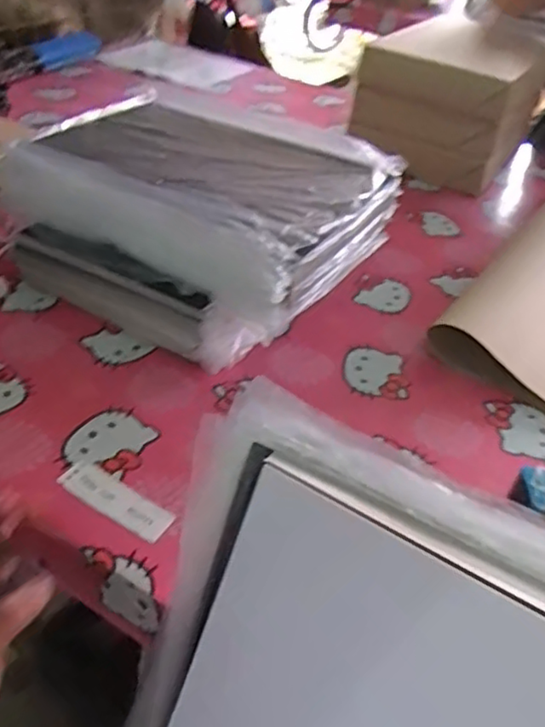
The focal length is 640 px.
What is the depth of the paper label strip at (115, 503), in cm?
54.9
